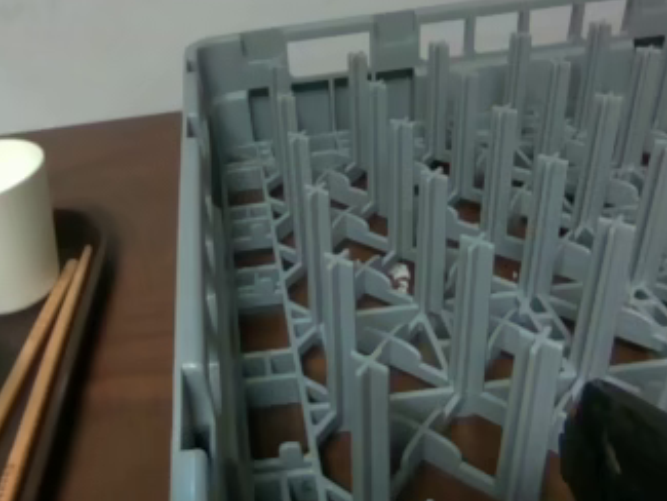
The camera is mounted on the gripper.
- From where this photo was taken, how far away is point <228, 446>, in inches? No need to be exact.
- 9 inches
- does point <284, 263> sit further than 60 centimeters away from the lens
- no
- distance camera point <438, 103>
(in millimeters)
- 480 millimeters
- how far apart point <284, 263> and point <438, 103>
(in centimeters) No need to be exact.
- 17 centimeters
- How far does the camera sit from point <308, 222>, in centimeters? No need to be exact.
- 31 centimeters
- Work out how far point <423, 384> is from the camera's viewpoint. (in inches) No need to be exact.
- 13 inches
